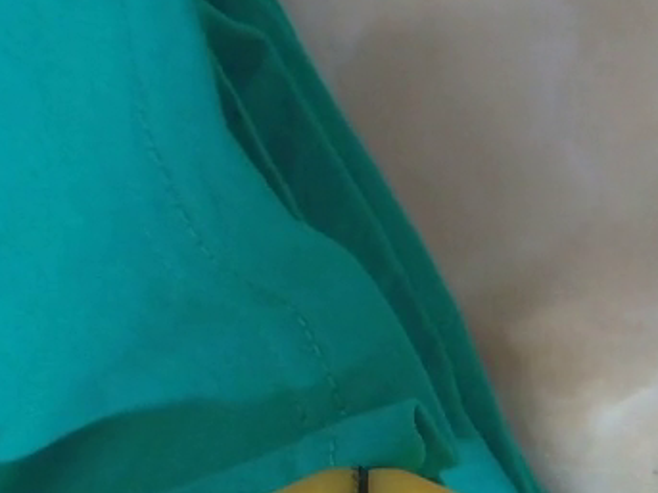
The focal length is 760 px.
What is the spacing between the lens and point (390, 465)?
0.344ft

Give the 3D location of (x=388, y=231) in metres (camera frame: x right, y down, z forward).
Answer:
(0.010, -0.003, 0.127)

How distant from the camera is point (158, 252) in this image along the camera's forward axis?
0.137 m

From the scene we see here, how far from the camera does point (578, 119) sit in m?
0.121

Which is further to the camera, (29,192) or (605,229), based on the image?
(29,192)

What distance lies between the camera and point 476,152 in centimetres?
12.6

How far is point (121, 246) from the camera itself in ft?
0.457

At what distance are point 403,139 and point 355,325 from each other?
3.3 cm

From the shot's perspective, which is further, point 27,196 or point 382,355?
point 27,196

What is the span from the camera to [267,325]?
132 millimetres

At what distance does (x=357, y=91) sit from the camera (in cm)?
13.0

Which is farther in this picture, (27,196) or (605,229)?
(27,196)

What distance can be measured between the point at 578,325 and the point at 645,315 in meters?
0.011

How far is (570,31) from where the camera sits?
120 mm

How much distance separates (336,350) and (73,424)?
0.194ft

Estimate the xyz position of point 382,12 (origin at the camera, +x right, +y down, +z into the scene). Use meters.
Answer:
(0.009, -0.040, 0.127)

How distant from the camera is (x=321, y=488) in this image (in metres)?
0.086

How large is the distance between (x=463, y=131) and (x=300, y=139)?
0.090ft

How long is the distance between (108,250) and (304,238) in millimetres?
41

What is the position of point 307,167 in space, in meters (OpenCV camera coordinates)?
(-0.003, -0.013, 0.126)

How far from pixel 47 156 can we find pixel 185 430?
5.7 cm
